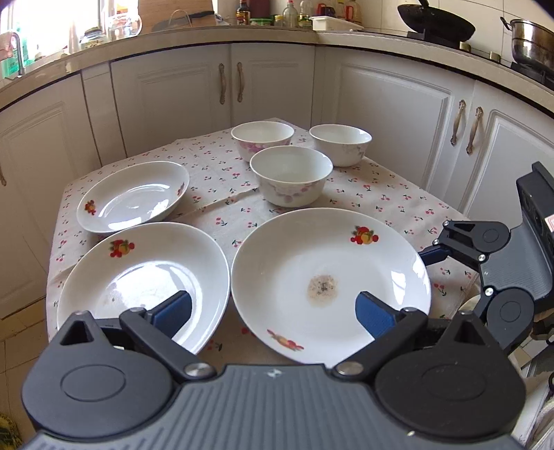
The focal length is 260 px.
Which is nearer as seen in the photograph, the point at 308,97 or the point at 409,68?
the point at 409,68

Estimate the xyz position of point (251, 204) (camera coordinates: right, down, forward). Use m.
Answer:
(-0.031, -0.038, 0.345)

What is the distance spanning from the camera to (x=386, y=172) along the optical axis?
16.78 inches

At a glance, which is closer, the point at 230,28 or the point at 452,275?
the point at 452,275

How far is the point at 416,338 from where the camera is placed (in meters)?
0.081

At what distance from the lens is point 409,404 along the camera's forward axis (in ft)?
0.130

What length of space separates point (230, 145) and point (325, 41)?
0.620 m

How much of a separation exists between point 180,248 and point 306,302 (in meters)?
0.142

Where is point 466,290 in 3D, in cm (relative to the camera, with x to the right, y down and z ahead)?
(21.7, 6.5, 22.7)

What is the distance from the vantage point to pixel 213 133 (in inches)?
22.12

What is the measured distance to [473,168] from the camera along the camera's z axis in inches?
21.83

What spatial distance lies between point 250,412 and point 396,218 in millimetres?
335

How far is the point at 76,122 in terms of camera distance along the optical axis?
51.2 centimetres

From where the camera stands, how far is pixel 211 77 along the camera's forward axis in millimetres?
693

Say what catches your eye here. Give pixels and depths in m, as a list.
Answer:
- sunlit countertop (173, 35): 0.506 m

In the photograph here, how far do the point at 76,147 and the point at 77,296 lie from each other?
604 mm

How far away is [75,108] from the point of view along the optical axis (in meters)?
0.489

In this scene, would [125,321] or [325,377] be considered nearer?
[325,377]
